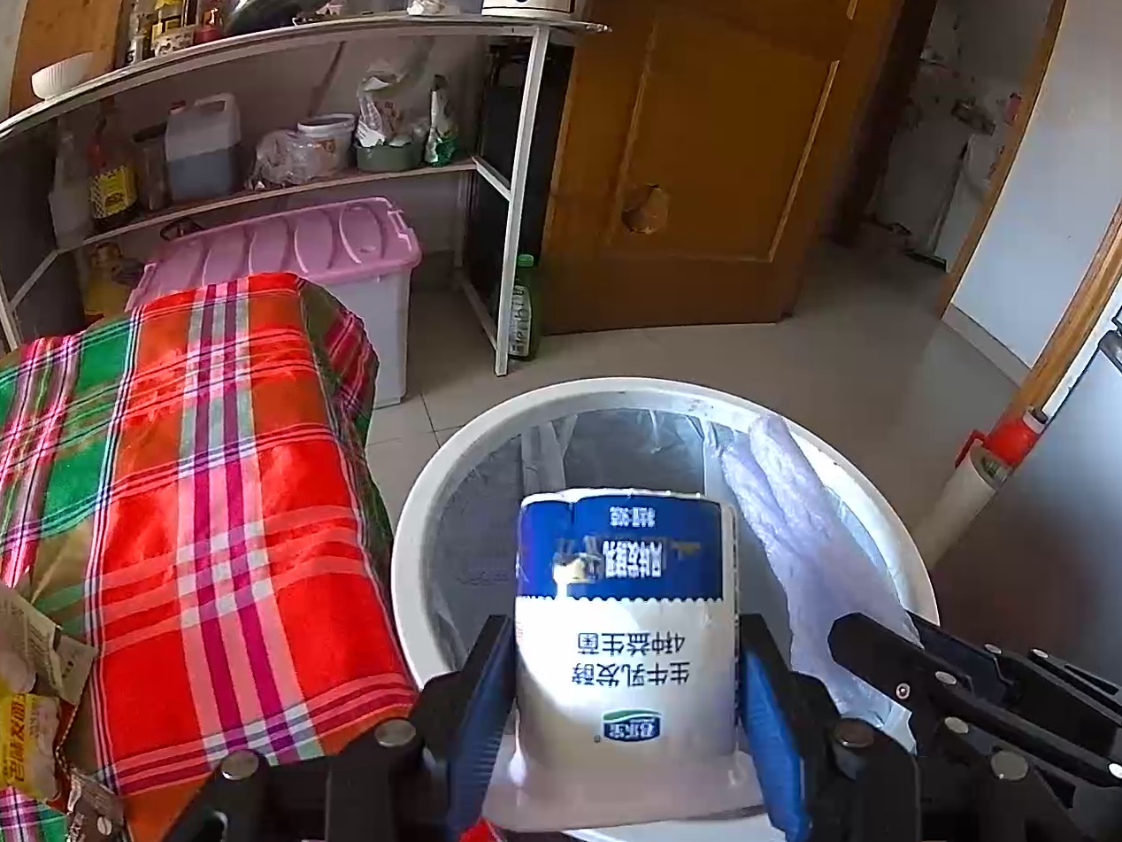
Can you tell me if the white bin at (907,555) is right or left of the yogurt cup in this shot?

right

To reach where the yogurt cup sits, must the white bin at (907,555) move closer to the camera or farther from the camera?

closer

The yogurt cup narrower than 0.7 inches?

No.

